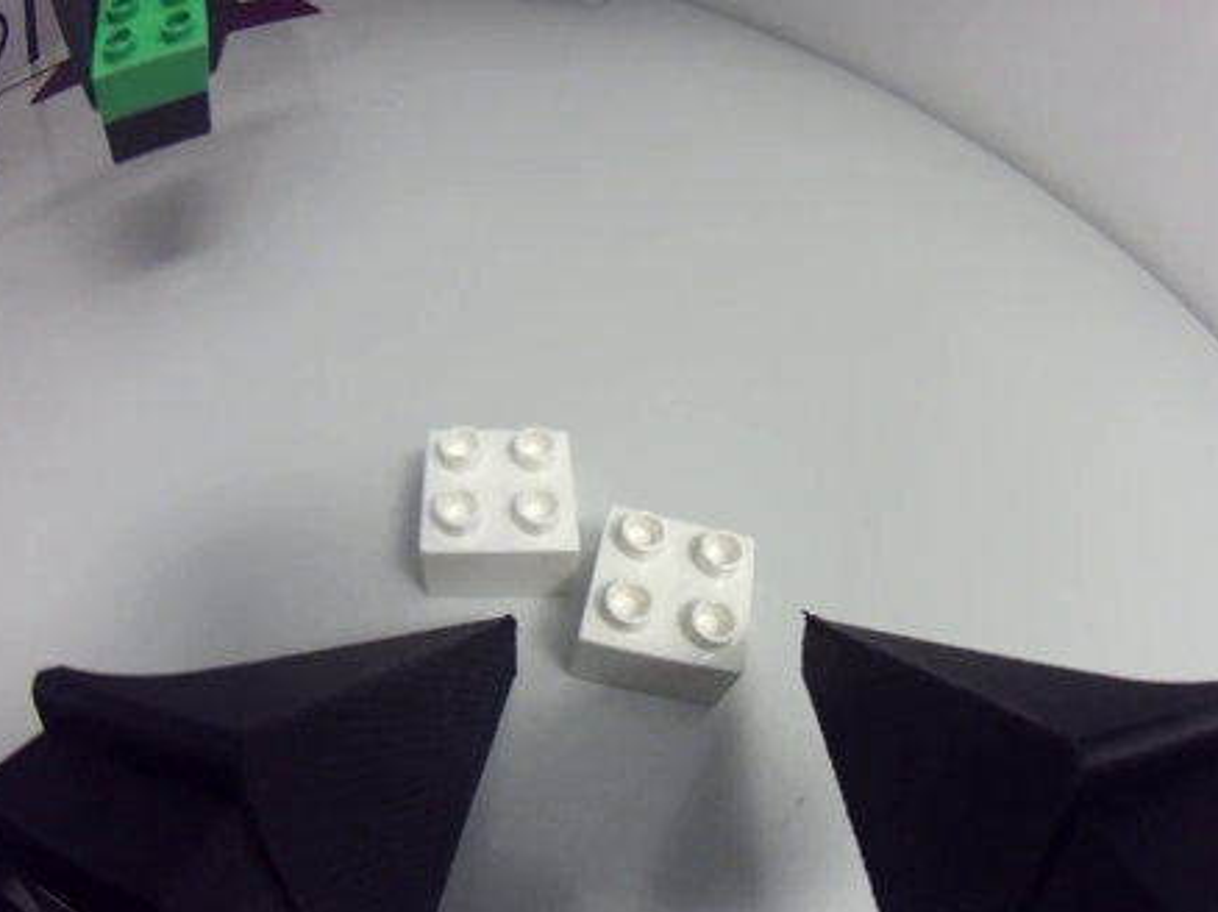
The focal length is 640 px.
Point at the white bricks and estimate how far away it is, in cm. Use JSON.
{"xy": [496, 513], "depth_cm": 12.4}
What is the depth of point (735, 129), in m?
0.362
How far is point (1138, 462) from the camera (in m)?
0.230
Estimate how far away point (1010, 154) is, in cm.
52.9
